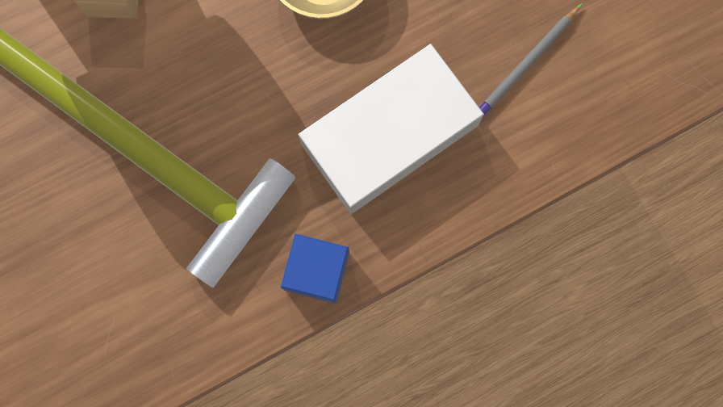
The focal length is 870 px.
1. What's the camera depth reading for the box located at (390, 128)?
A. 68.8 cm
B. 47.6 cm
A.
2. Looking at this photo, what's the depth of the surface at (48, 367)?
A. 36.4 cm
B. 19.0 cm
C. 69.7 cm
C.
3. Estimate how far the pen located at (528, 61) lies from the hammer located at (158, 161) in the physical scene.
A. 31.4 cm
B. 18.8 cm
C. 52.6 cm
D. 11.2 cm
A.
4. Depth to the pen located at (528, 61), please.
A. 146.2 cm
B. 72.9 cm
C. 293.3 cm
B.
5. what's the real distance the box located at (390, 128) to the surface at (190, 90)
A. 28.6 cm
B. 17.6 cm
B.
